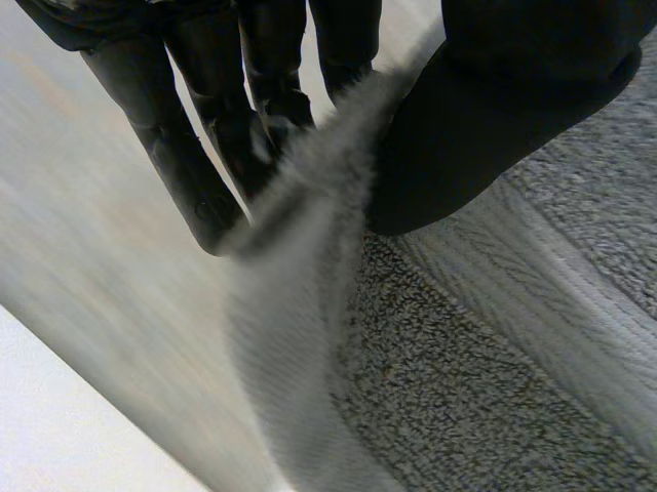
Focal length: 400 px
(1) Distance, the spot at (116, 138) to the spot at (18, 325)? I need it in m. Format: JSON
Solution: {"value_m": 0.265}
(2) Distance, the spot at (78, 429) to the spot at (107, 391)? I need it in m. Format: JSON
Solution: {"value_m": 0.053}
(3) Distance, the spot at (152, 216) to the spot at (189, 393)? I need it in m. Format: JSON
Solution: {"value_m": 0.243}
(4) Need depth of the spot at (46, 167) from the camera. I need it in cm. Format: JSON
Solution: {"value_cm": 50.3}
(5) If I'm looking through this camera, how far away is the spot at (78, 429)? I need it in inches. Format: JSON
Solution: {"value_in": 19.6}
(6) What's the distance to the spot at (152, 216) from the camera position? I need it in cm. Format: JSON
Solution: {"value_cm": 52.5}
